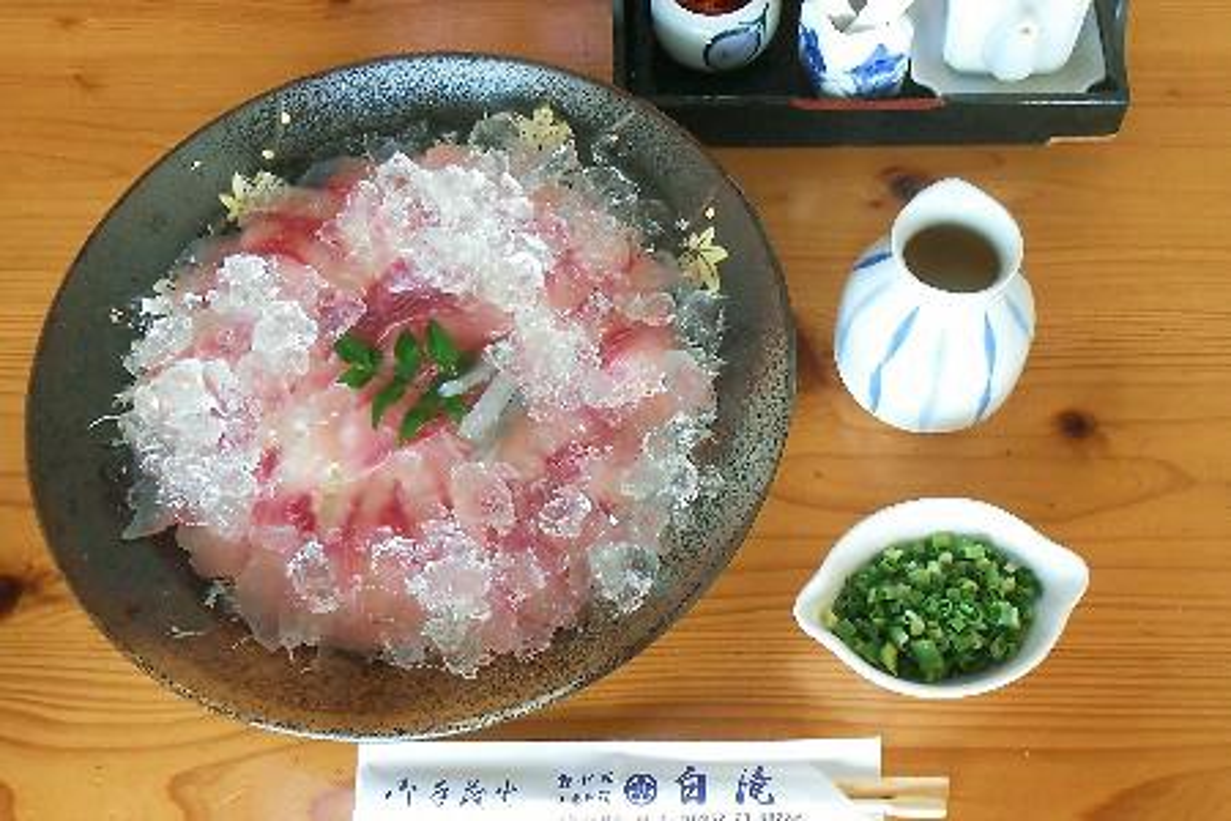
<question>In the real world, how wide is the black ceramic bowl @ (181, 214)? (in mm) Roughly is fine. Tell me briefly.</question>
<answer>Roughly 281 mm.</answer>
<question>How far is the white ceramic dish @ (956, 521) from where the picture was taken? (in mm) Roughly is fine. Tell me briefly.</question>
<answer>About 868 mm from the camera.</answer>
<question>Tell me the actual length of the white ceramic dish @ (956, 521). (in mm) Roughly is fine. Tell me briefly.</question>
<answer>99 mm, roughly.</answer>
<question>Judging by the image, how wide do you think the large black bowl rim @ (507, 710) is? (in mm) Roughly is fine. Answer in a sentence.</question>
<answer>I'd put it at 264 mm.</answer>
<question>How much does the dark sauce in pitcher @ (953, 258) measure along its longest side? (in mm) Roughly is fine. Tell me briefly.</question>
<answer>35 mm end to end.</answer>
